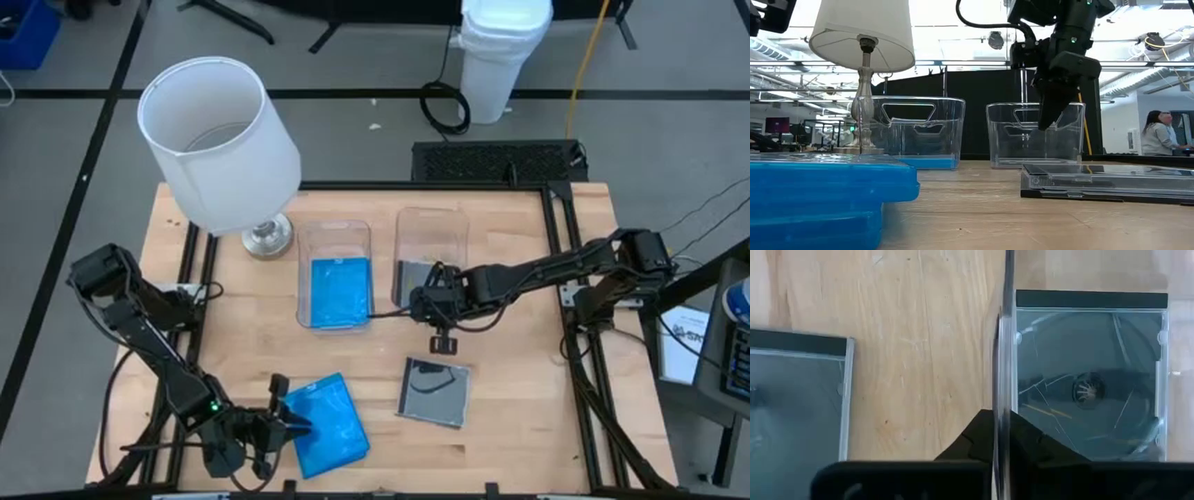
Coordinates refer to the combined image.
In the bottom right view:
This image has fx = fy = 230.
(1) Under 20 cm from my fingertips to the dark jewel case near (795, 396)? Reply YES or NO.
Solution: YES
